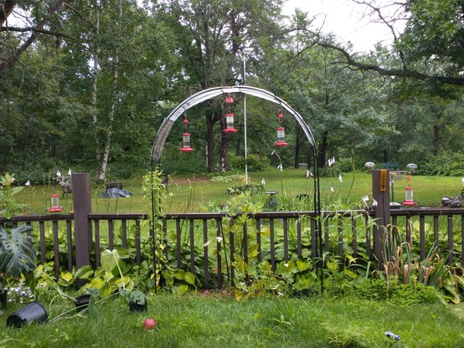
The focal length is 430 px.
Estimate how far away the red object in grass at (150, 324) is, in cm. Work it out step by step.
Edge pixels: (142, 324), (156, 324)
Physical size ≈ 9.3 cm
Size in pixels = 156 - 142 = 14 px
Depth = focal length · physical size / size in pixels = 430 · 9.3 / 14 = 285.6 cm
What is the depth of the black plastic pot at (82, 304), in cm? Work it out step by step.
Edge pixels: (82, 294), (82, 310)
Physical size ≈ 12.1 cm
Size in pixels = 310 - 294 = 16 px
Depth = focal length · physical size / size in pixels = 430 · 12.1 / 16 = 325.2 cm
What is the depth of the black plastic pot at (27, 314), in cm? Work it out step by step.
Edge pixels: (6, 322), (47, 313)
Physical size ≈ 29.7 cm
Size in pixels = √((47 - 6)² + (322 - 313)²) = 42 px
Depth = focal length · physical size / size in pixels = 430 · 29.7 / 42 = 304.1 cm
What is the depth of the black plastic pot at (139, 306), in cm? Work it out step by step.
Edge pixels: (128, 306), (147, 307)
Physical size ≈ 14.8 cm
Size in pixels = √((147 - 128)² + (307 - 306)²) = 19 px
Depth = focal length · physical size / size in pixels = 430 · 14.8 / 19 = 334.9 cm
